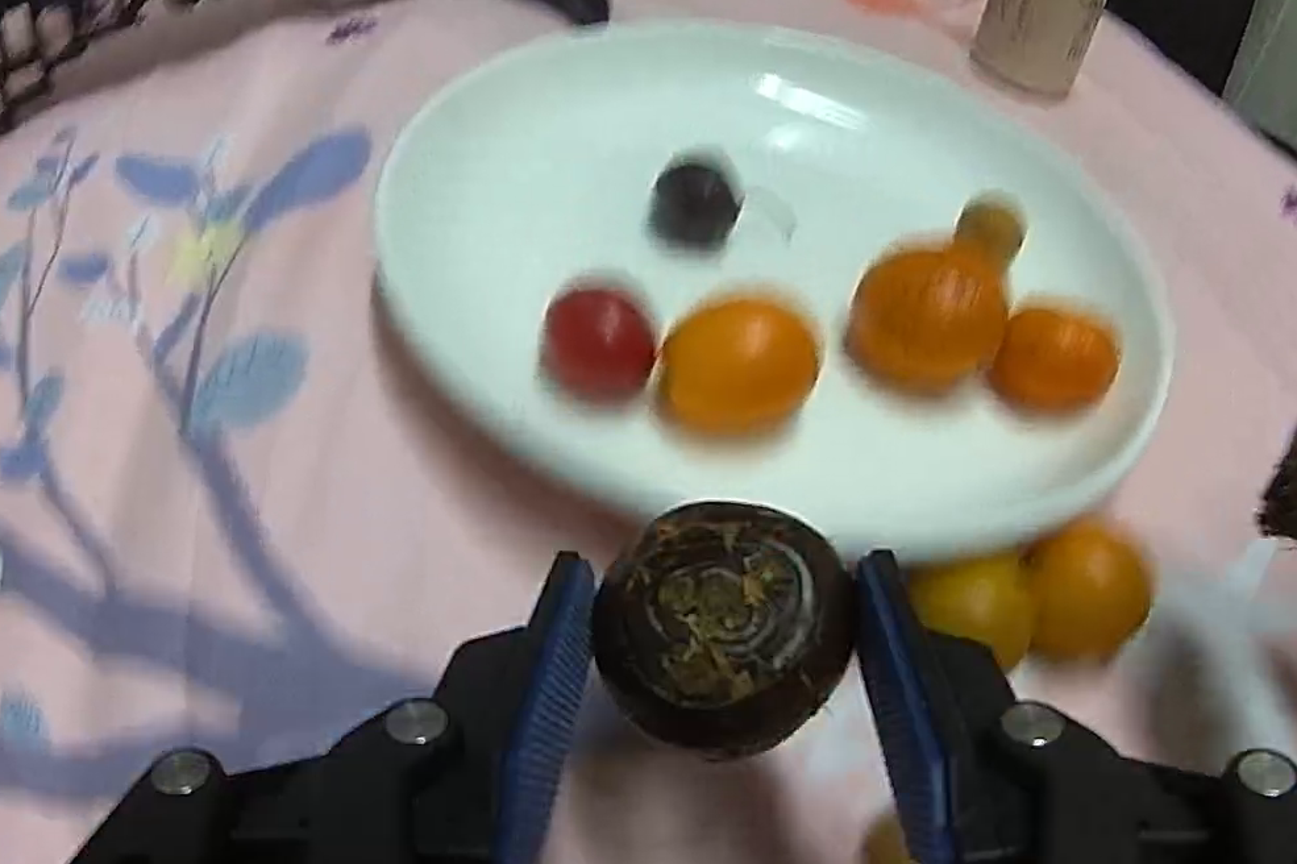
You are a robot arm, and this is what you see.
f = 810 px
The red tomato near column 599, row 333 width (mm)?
About 28 millimeters.
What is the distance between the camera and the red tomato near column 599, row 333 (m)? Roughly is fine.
About 0.20 meters.
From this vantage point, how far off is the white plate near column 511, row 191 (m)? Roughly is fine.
About 0.26 meters.
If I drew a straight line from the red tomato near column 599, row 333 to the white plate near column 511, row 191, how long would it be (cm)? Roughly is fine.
About 10 centimeters.
